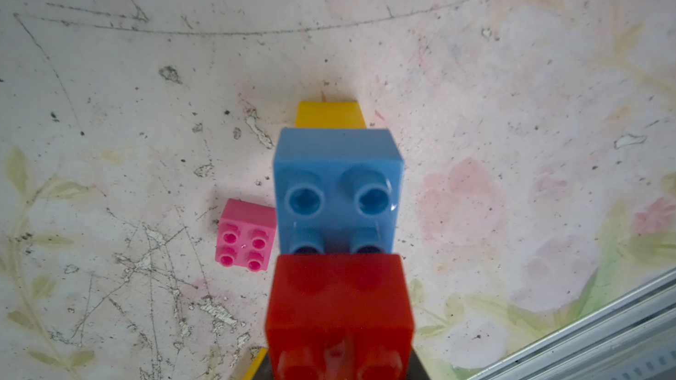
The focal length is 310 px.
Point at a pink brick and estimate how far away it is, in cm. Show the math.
Pixel: (245, 234)
Opposite edges: (240, 266), (251, 203)
Size in pixels = √((251 − 240)² + (266 − 203)²) = 64 px
Physical size ≈ 3.6 cm
Depth = focal length × physical size ÷ size in pixels = 310 × 3.6 ÷ 64 = 17.4 cm
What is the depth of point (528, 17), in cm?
14.8
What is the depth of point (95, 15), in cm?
13.8
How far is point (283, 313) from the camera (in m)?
0.065
